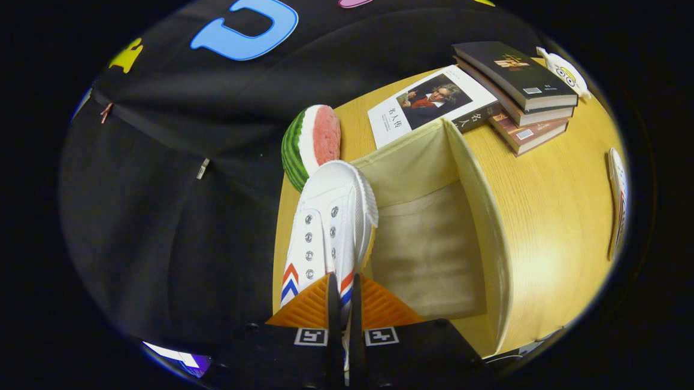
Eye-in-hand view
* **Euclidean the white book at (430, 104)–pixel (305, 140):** 29 centimeters
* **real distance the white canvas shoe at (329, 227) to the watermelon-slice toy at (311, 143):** 33 centimeters
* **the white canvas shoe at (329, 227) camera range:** 15 centimeters
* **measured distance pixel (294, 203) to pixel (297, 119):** 28 centimeters
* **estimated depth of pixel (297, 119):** 48 centimeters
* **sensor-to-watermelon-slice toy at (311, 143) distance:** 42 centimeters
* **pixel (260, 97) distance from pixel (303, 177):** 49 centimeters
